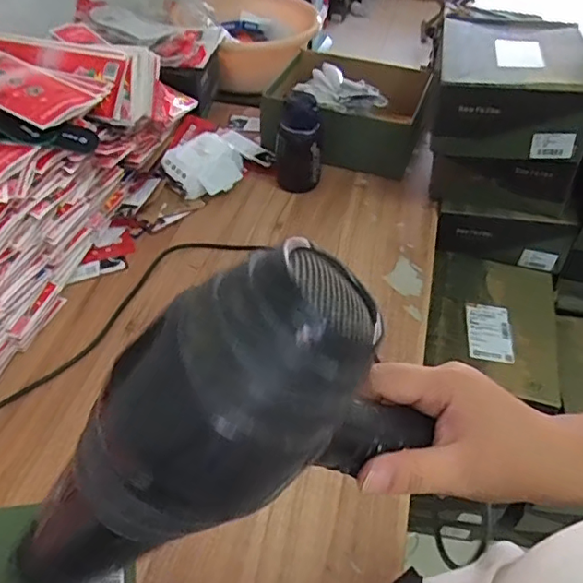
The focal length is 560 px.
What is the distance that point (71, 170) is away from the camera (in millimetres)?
897

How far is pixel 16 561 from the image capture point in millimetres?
329

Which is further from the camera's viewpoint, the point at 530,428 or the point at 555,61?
the point at 555,61

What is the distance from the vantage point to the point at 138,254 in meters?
1.033

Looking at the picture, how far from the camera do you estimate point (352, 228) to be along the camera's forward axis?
1.088 metres

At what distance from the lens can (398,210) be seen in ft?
3.670

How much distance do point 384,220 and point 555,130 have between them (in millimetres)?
333

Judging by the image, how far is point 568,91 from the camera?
2.961ft

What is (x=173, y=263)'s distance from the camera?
3.287 ft

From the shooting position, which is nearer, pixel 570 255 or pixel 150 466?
pixel 150 466

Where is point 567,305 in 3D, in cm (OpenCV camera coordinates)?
(59.5, 3.1, 121.7)

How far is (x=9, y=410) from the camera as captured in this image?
801mm

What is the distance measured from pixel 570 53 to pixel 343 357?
3.415 ft

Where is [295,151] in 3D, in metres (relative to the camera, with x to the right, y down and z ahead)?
(0.008, -0.274, 1.108)

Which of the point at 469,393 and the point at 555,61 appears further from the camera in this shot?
the point at 555,61

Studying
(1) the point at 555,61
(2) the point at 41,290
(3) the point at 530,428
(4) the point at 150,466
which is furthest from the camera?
(1) the point at 555,61

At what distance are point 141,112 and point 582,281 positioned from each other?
0.941 meters

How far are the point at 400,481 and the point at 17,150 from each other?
0.761 metres

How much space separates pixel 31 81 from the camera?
906mm

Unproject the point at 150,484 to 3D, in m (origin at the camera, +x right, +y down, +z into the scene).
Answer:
(-0.054, 0.074, 0.217)

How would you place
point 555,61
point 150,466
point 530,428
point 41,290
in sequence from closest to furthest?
point 150,466 < point 530,428 < point 41,290 < point 555,61

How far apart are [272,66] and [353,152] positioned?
502 mm

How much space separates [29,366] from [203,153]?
1.719 feet
